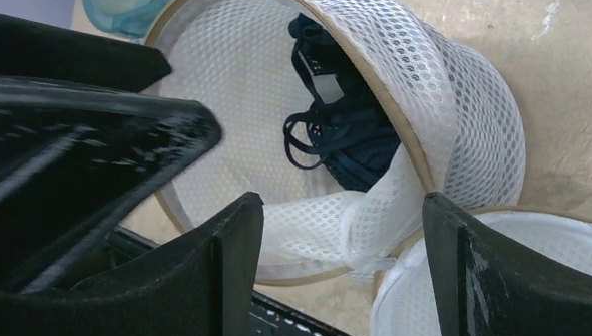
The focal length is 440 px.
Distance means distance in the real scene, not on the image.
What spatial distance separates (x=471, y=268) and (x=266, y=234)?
0.18m

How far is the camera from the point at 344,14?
181 millimetres

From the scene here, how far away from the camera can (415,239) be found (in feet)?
0.71

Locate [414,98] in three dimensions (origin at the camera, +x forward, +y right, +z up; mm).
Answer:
(165, 46, 27)

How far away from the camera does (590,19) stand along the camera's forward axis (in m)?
0.22

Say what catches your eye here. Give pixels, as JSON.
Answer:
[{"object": "mesh strip", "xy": [385, 210]}]

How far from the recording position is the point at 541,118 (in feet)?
0.78

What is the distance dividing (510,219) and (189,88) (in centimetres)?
17.5

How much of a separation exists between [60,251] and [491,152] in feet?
0.58

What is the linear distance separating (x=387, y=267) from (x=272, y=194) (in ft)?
0.33

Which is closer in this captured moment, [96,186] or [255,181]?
[96,186]

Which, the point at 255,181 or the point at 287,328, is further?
the point at 287,328

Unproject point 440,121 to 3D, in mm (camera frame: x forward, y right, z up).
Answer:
(169, 58, 18)

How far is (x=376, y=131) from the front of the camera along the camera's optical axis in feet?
0.90

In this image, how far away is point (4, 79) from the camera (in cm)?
10.5

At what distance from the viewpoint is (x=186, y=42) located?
224 mm

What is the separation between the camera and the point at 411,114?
0.16 metres

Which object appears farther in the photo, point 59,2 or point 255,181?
point 59,2
